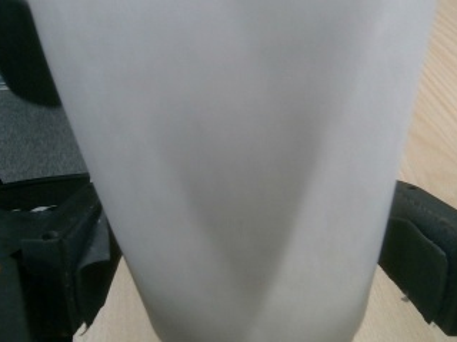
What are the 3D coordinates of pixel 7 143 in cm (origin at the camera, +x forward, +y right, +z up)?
(95.5, -70.0, 8.9)

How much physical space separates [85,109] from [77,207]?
0.110ft

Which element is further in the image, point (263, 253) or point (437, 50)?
point (437, 50)

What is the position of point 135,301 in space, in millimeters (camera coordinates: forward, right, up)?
(171, -52, -73)

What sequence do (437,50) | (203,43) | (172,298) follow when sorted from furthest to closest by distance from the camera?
(437,50) > (172,298) > (203,43)

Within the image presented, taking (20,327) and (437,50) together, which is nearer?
(20,327)

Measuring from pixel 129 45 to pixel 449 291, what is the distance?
0.080 metres

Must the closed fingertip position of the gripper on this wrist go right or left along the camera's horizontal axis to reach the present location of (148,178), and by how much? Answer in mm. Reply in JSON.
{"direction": "left", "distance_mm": 19}

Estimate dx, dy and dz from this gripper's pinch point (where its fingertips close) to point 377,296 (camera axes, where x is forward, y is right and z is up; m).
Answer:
(0.065, 0.079, -0.065)

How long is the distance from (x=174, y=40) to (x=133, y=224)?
3.5 cm

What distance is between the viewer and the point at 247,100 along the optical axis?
4.5cm

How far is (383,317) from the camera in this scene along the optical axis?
17.2cm

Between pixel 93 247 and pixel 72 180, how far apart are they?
37.7cm

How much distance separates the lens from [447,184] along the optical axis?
223 mm

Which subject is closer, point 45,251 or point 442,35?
point 45,251

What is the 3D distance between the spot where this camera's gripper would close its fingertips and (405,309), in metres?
0.132

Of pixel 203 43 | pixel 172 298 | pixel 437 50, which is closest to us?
pixel 203 43

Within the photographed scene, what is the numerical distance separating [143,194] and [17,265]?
0.103ft

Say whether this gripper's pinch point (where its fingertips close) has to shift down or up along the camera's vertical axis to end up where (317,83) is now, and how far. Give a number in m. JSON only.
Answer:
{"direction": "up", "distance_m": 0.019}

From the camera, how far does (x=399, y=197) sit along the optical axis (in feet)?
0.274

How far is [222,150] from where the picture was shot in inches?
1.90

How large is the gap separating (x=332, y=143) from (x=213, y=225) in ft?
0.079

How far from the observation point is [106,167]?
0.056 m

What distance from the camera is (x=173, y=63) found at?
0.043 m

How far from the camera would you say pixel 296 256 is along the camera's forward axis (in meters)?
0.058

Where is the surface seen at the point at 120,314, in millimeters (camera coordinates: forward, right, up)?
(167, -59, -78)

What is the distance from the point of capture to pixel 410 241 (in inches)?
3.03
